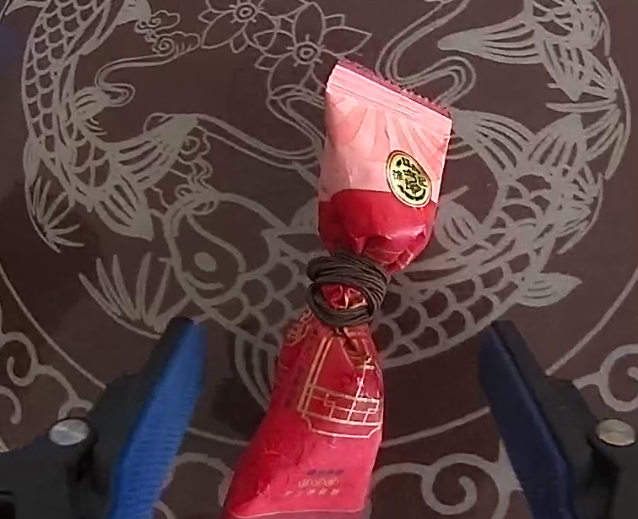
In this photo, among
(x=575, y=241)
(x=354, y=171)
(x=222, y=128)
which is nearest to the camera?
(x=354, y=171)

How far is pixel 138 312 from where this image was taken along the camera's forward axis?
0.497ft

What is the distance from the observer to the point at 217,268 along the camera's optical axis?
0.488ft

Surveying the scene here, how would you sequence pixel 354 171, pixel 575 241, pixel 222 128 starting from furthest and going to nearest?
pixel 222 128 > pixel 575 241 > pixel 354 171

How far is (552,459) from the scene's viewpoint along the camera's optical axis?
0.241ft

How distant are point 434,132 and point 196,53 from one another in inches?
3.29

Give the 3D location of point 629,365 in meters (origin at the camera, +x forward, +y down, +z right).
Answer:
(0.125, 0.032, 0.086)

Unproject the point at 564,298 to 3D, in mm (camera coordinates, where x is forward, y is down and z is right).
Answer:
(131, 12, 66)

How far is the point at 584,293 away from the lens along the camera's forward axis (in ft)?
0.427

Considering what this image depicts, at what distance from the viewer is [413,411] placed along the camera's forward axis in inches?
5.32

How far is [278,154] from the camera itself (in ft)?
0.489

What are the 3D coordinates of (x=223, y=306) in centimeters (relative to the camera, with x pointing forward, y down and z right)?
(14.7, 1.4, -2.7)

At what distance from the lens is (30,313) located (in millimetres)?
159

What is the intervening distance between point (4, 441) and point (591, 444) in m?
0.182

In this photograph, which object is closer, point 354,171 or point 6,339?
point 354,171

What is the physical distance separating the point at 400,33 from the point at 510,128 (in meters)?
0.045

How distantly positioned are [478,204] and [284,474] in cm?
8.6

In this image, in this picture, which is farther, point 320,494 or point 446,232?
point 446,232

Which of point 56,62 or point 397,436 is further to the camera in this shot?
point 56,62

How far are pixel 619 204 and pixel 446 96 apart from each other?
0.060 metres

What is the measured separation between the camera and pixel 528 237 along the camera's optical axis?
13.4 centimetres

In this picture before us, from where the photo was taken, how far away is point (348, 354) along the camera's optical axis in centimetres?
11.3

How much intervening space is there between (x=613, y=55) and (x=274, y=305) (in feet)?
0.422
